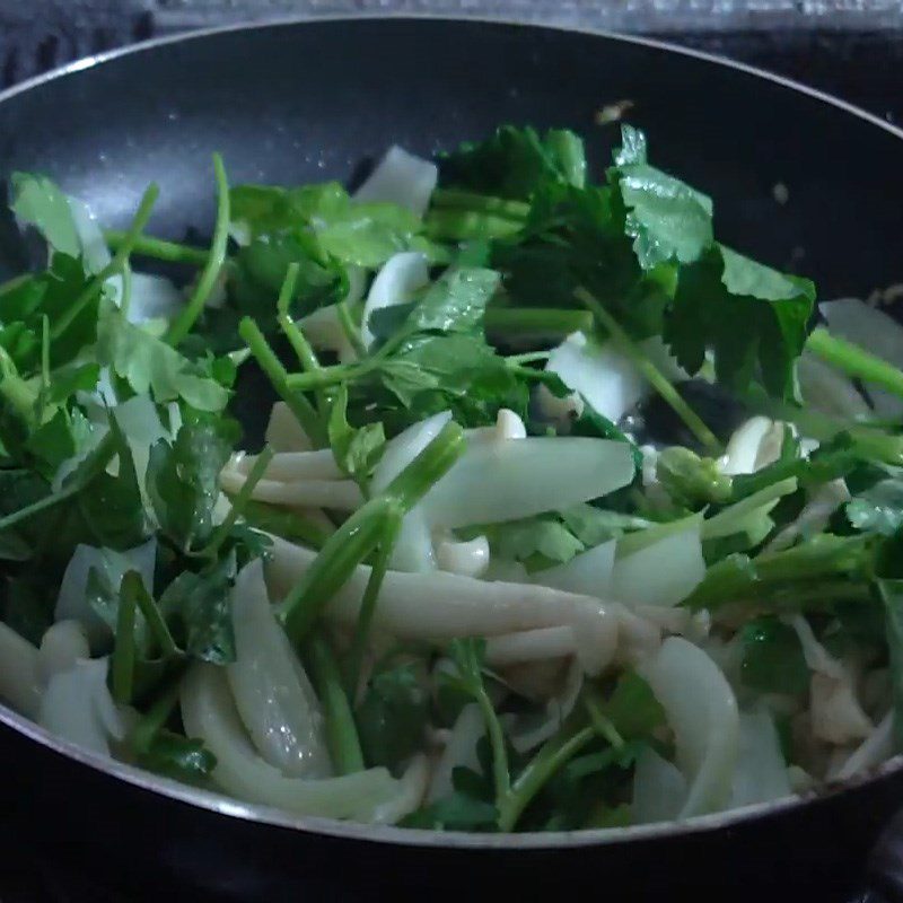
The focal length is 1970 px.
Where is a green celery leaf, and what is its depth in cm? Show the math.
Location: (515, 163)
Edges: (439, 168), (584, 156)
Span in pixels = sqrt((584 - 439)**2 + (168 - 156)**2) = 145 px
Physical span ~ 4.3 cm
Distance from the camera = focal length * physical span / span in pixels = 1970 * 4.3 / 145 = 58.4 cm
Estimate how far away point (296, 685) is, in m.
0.449
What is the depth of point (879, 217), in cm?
57.1
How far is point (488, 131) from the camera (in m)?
0.609
